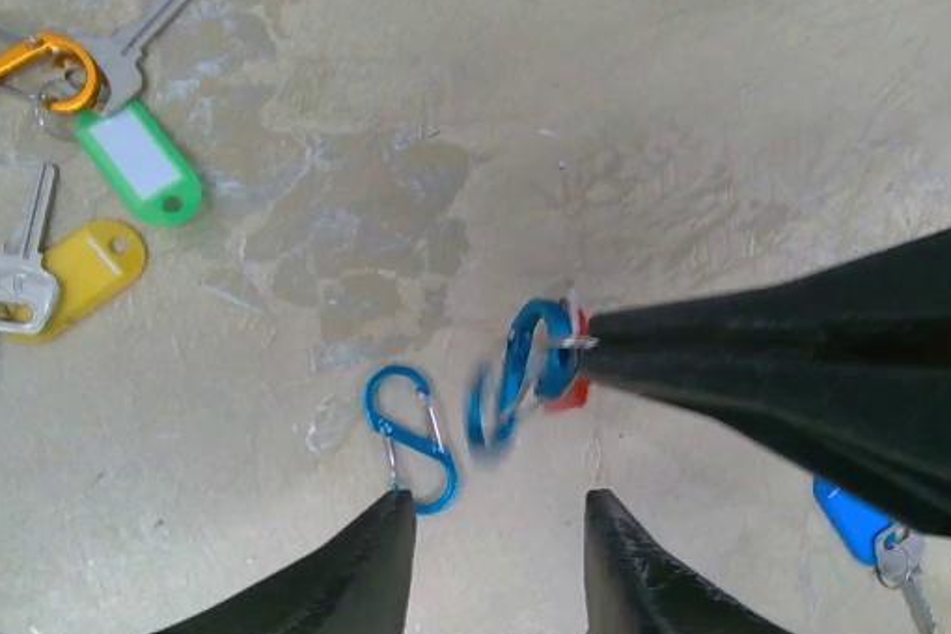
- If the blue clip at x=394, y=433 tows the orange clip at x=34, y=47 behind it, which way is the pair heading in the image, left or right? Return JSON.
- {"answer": "right"}
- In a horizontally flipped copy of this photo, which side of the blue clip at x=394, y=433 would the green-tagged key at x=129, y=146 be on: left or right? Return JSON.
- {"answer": "right"}
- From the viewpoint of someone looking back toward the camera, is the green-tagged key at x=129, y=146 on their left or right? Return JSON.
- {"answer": "right"}
